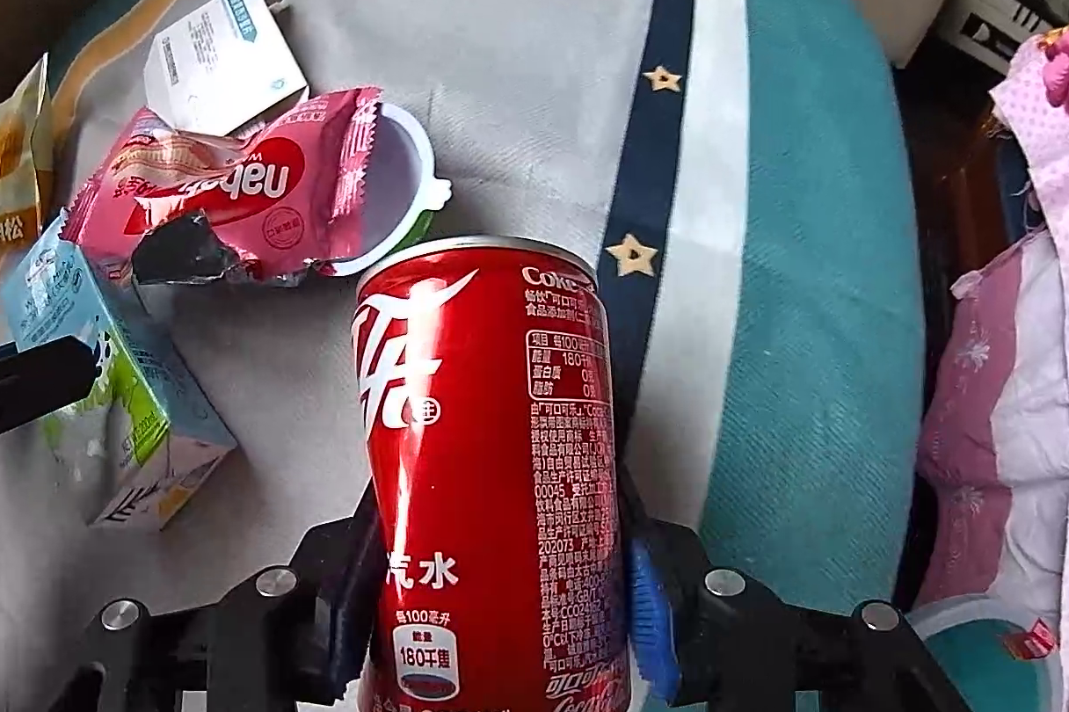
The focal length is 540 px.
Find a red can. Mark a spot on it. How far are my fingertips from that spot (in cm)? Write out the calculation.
Where the fingertips would meet: at (505, 495), depth ≈ 12.9 cm
Red can: at (498, 654), depth ≈ 7.5 cm
Ahead = object depth - fingertip depth = 7.5 - 12.9 = -5.4 cm
Right of the fingertips ≈ -0.1 cm
Down from the fingertips ≈ 1.2 cm
Straight-line distance = √(ahead² + right² + down²) = √((-5.4)² + (-0.1)² + 1.2²) = 5.5 cm
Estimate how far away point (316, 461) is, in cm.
15.6
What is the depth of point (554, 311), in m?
0.095
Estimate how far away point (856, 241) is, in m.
0.163
